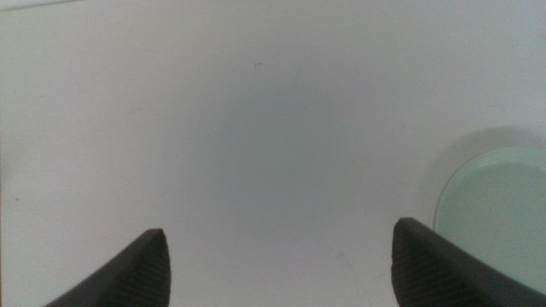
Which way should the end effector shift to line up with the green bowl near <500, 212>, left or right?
right
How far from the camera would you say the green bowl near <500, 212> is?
approximately 39.4 cm
